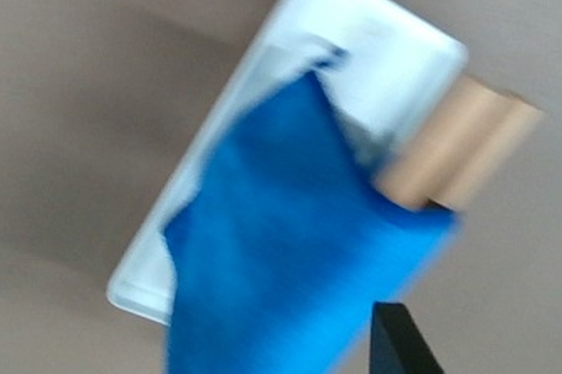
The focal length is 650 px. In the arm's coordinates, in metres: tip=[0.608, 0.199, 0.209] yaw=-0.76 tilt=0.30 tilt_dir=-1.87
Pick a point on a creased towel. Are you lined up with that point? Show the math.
Creased towel: at (282, 274)
Going straight down, the gripper lands at: (148, 79)
Error right in the picture ≈ 0.049 m
Error up in the picture ≈ -0.050 m
Picture right, in the arm's axes = (cos(yaw), sin(yaw)) = (cos(-0.76), sin(-0.76)) = (0.725, -0.689)
Picture up, in the arm's axes = (-sin(yaw), cos(yaw)) = (0.689, 0.725)
Move = error right * picture right + error up * picture up = 0.049 * (0.725, -0.689) + (-0.050) * (0.689, 0.725) = (0.001, -0.070) m
Goal = tip + move = (0.608, 0.199) + (0.001, -0.070) = (0.609, 0.129) m
Distance to move = sqrt(0.001^2 + (-0.070)^2) = 0.070 m
Lined up (within 0.02 m)? 0.070 >= 0.02, so no
